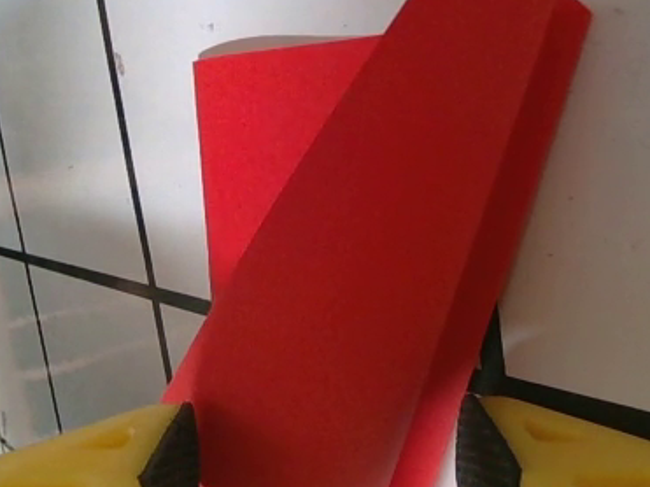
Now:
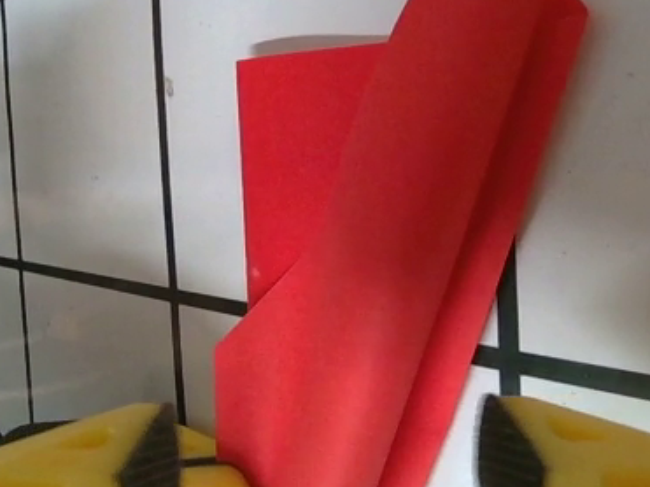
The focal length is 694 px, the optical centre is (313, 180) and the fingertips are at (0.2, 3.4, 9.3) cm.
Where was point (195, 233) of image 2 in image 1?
[164, 227]
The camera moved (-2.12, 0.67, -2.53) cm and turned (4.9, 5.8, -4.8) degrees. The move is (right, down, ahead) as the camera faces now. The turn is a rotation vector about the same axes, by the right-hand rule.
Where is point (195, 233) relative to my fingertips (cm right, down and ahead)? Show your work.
Match in image 1: (164, 227)
Lens distortion: small
Corrected for the turn = (164, 227) rotated by (-4.9, -5.8, 4.8) degrees = (81, 273)
Parallax in x = 81 - 195 = -114 px
Pixels from centre = 81 - 313 = -232 px
Depth = (focal length × move right - pixels from centre × move ahead) / parallax = (694 × (-2.12) - (-232) × (-2.53)) / (-114) = (-1471.28 - 586.96) / (-114) = -2058.24 / (-114) = 18.1 cm
Right of the camera = (x - centre x) × depth / focal length = (195 - 313) × 18.1 / 694 = -3.1 cm
Down from the camera = (y - centre y) × depth / focal length = (233 - 180) × 18.1 / 694 = 1.4 cm
From the fingertips = (right, down, depth) - fingertips = (-3.1, 1.4, 18.1) - (0.2, 3.4, 9.3) = (-3.3, -2.0, 8.8) cm
Between the fingers? no
